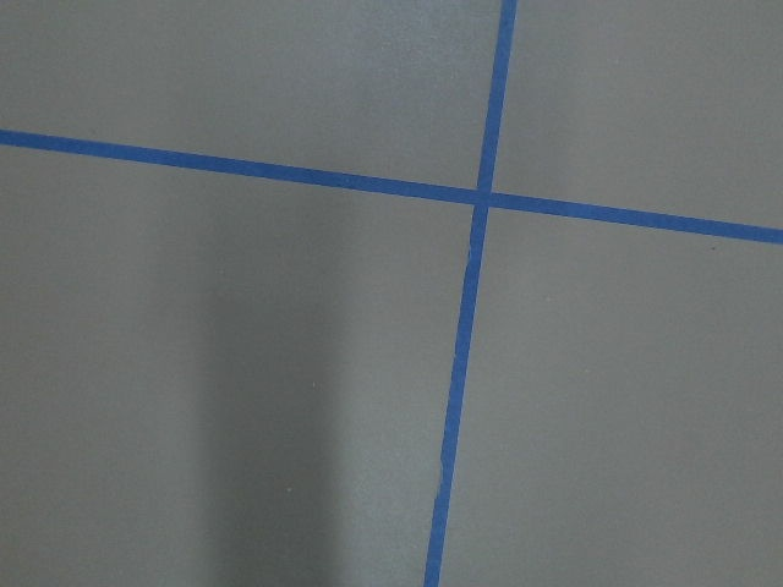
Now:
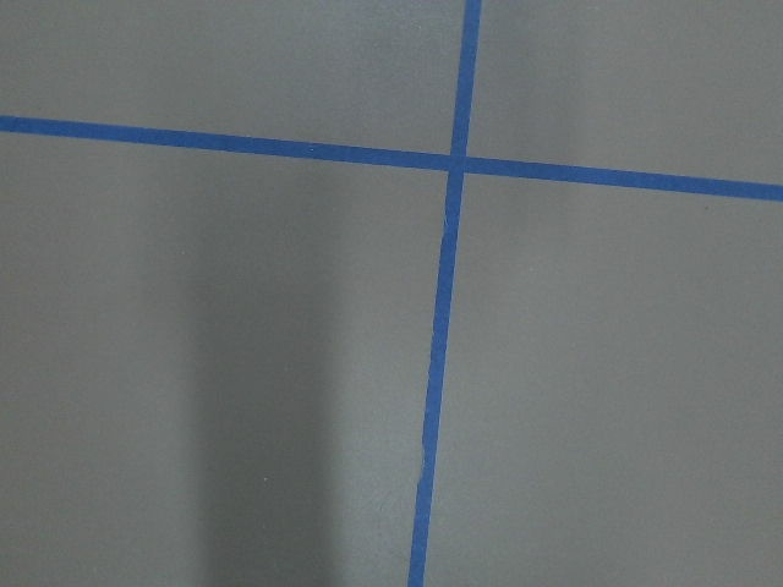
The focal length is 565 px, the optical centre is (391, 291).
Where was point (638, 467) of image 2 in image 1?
[644, 490]
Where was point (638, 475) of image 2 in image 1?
[644, 497]
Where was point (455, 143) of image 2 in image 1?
[482, 179]
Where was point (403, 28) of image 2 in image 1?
[436, 72]
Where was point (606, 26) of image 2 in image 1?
[624, 77]
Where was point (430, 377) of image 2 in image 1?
[450, 397]
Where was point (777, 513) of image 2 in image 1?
[775, 538]
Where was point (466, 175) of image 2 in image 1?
[491, 209]
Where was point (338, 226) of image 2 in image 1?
[369, 252]
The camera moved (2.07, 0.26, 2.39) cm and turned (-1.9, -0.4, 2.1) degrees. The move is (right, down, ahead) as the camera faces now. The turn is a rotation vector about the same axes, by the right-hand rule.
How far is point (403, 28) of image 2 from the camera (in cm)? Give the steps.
Match in image 1: (436, 72)
Lens distortion: small
With the camera's turn undone = (436, 72) rotated by (1.9, 0.4, -2.1) degrees = (432, 48)
Parallax in x = 432 − 403 = 29 px
Pixels from centre = 432 − 391 = 41 px
Depth = (focal length × move right − pixels from centre × move ahead) ÷ parallax = (565 × 2.07 − 41 × 2.39) ÷ 29 = (1169.55 − 97.99) ÷ 29 = 1071.56 ÷ 29 = 37.0 cm
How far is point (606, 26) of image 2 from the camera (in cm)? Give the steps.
Match in image 1: (624, 77)
Lens distortion: small
With the camera's turn undone = (624, 77) rotated by (1.9, 0.4, -2.1) degrees = (623, 46)
Parallax in y = 46 − 26 = 20 px
Pixels from centre = 46 − 291 = -245 px
Depth = (focal length × move down − pixels from centre × move ahead) ÷ parallax = (565 × 0.26 − (-245) × 2.39) ÷ 20 = (146.9 − (-585.55)) ÷ 20 = 732.45 ÷ 20 = 36.6 cm
